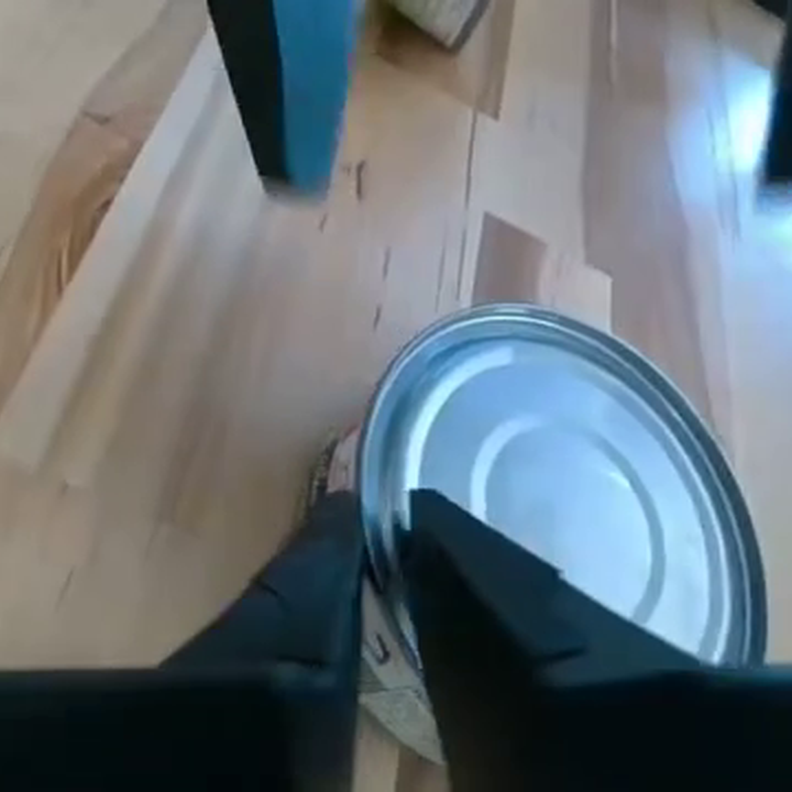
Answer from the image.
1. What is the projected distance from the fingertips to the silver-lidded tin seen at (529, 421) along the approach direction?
About 19 mm.
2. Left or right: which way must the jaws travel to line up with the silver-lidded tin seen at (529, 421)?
The answer is right.
